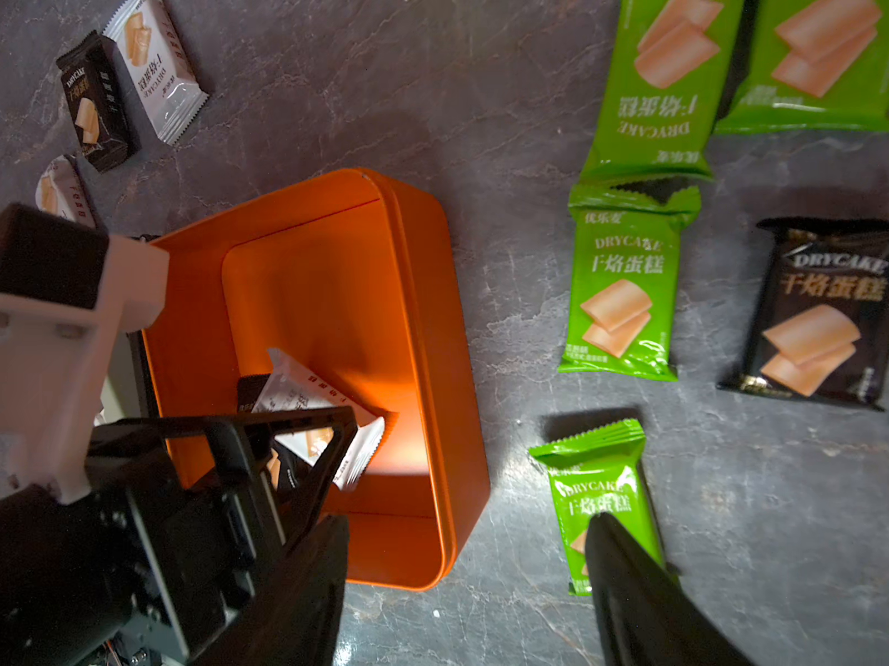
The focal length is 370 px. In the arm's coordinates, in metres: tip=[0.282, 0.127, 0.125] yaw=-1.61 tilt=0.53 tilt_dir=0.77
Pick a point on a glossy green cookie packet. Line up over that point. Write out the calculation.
Glossy green cookie packet: pixel (674, 40)
Going straight down, the gripper lands at: (548, 404)
Offset right in the picture ≈ 0.048 m
Offset up in the picture ≈ 0.151 m
Picture right, in the arm's axes = (cos(yaw), sin(yaw)) = (cos(-1.61), sin(-1.61)) = (-0.039, -0.999)
Picture up, in the arm's axes = (-sin(yaw), cos(yaw)) = (0.999, -0.039)
Move = offset right × picture right + offset up × picture up = 0.048 × (-0.039, -0.999) + 0.151 × (0.999, -0.039) = (0.149, -0.054) m
Target = tip + move = (0.282, 0.127) + (0.149, -0.054) = (0.431, 0.073) m
Length of the move = √(0.149² + (-0.054)²) = 0.158 m
Lined up before moving (within 0.02 m)? 0.158 ≥ 0.02, so no
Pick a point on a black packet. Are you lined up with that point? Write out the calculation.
Black packet: pixel (841, 269)
Going straight down, the gripper lands at: (548, 404)
Offset right in the picture ≈ 0.107 m
Offset up in the picture ≈ 0.066 m
Picture right, in the arm's axes = (cos(yaw), sin(yaw)) = (cos(-1.61), sin(-1.61)) = (-0.039, -0.999)
Picture up, in the arm's axes = (-sin(yaw), cos(yaw)) = (0.999, -0.039)
Move = offset right × picture right + offset up × picture up = 0.107 × (-0.039, -0.999) + 0.066 × (0.999, -0.039) = (0.062, -0.109) m
Target = tip + move = (0.282, 0.127) + (0.062, -0.109) = (0.344, 0.018) m
Length of the move = √(0.062² + (-0.109)²) = 0.125 m
Lined up (within 0.02 m)? 0.125 ≥ 0.02, so no
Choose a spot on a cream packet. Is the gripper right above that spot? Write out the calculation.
Cream packet: pixel (141, 29)
Going straight down, the gripper lands at: (548, 404)
Offset right in the picture ≈ -0.285 m
Offset up in the picture ≈ 0.222 m
Picture right, in the arm's axes = (cos(yaw), sin(yaw)) = (cos(-1.61), sin(-1.61)) = (-0.039, -0.999)
Picture up, in the arm's axes = (-sin(yaw), cos(yaw)) = (0.999, -0.039)
Move = offset right × picture right + offset up × picture up = -0.285 × (-0.039, -0.999) + 0.222 × (0.999, -0.039) = (0.233, 0.276) m
Target = tip + move = (0.282, 0.127) + (0.233, 0.276) = (0.515, 0.403) m
Length of the move = √(0.233² + 0.276²) = 0.361 m
Lined up (within 0.02 m)? 0.361 ≥ 0.02, so no
